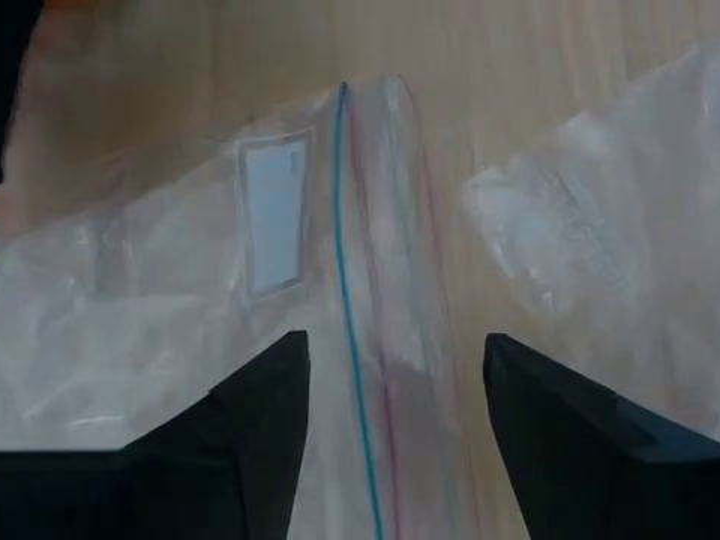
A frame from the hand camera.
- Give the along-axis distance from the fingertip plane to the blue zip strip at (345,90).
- 7.2 cm
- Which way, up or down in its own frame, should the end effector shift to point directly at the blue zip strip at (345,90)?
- up
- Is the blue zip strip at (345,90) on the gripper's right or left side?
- left
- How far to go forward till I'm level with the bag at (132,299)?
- 5.2 cm
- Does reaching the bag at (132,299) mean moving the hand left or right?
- left
